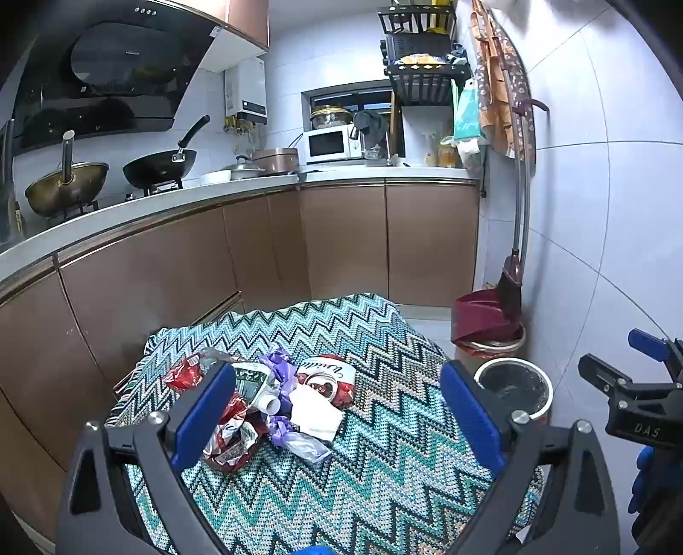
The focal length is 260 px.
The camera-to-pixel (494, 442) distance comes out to 0.060 meters.
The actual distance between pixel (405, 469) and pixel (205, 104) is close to 1.842 meters.
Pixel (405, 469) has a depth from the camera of 0.247 meters.
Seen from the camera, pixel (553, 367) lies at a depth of 0.556 meters.
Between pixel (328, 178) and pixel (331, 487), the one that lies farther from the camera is pixel (328, 178).
